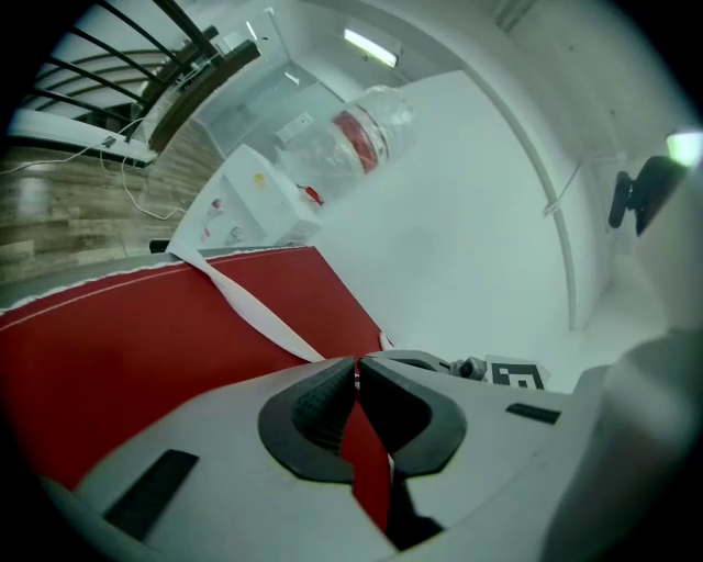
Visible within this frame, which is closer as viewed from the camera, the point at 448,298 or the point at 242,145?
the point at 242,145

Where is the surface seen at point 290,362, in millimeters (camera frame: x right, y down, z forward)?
(-77, 103, 179)

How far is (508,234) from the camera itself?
2.210 ft

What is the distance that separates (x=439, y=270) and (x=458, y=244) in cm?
15.2

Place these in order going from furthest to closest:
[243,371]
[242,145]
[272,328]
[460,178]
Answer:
[460,178], [242,145], [272,328], [243,371]

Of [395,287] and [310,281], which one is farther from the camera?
[395,287]

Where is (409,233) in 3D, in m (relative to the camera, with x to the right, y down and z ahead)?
(0.228, -0.188, 0.672)

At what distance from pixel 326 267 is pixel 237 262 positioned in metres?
0.44

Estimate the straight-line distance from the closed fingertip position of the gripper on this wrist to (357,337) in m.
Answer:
0.34

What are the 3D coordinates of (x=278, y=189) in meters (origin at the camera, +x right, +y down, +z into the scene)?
(-0.188, -0.217, 0.359)

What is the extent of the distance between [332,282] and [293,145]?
0.44 meters

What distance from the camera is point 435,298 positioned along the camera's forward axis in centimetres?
72.9

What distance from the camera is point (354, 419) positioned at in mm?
196

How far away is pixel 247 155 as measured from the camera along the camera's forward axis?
13.27 inches

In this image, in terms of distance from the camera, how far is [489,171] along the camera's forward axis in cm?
61.2

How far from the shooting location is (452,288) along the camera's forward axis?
0.72 metres

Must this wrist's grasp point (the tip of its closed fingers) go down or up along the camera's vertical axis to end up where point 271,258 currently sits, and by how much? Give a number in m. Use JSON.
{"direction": "up", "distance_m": 0.090}

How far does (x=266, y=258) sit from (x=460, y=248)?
77.1 cm

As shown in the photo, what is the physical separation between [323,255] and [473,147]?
910 mm

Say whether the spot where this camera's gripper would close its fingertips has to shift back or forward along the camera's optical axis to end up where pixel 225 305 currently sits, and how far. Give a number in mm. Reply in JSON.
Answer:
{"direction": "forward", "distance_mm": 37}

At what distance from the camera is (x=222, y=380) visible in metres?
0.10

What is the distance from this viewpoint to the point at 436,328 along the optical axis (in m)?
0.76

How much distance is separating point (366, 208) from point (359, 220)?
2.25 inches

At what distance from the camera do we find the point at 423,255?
69.1 cm

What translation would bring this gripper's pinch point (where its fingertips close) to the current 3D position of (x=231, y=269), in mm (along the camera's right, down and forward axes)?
(-165, -64, 72)

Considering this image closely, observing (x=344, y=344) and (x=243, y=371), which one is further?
(x=344, y=344)

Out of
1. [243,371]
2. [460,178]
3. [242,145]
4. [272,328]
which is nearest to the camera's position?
[243,371]
